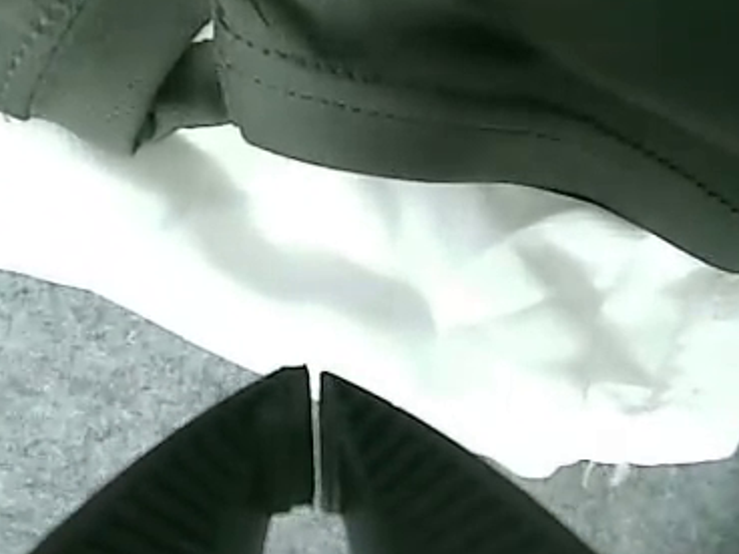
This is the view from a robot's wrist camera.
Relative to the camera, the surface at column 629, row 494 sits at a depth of 21.1 centimeters.
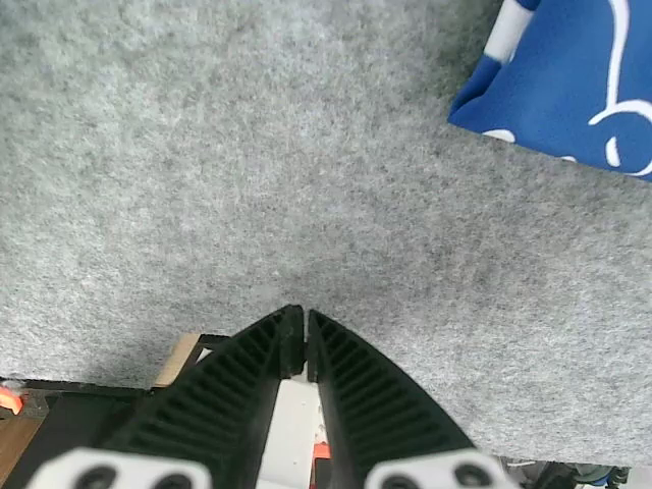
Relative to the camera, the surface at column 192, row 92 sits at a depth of 15.8 centimeters.
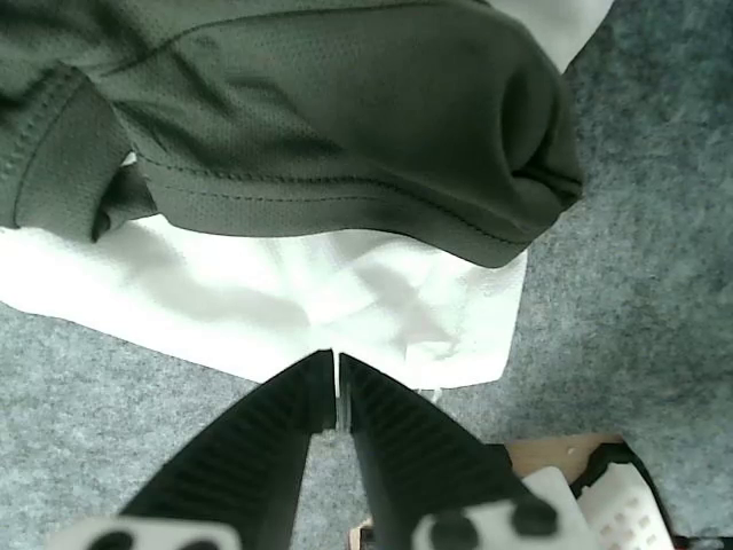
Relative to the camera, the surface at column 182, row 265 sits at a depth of 14.8 centimeters.
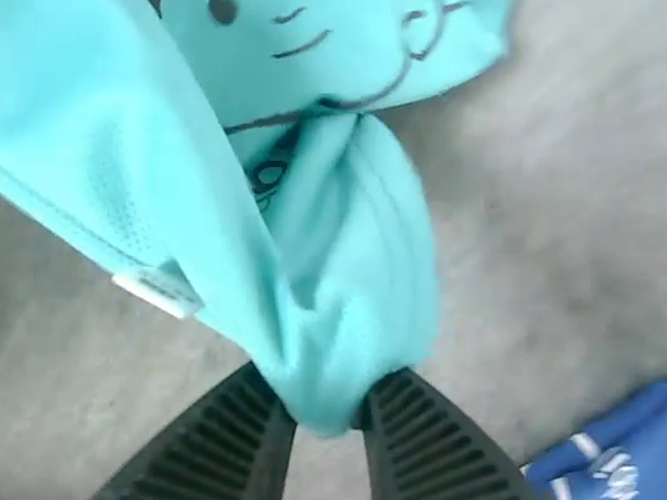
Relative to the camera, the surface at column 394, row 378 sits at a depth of 11.7 centimeters.
